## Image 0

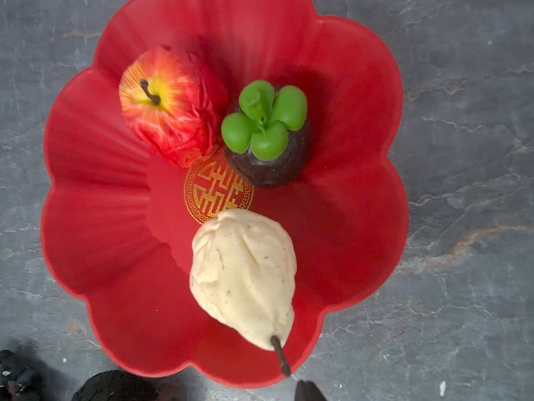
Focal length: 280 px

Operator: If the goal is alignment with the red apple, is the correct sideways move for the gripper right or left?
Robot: left
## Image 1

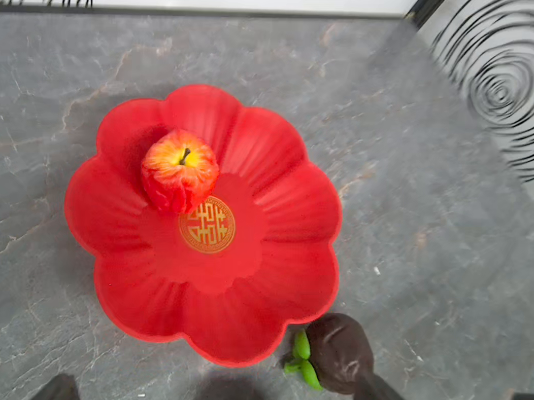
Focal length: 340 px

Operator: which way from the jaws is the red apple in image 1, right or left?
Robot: left
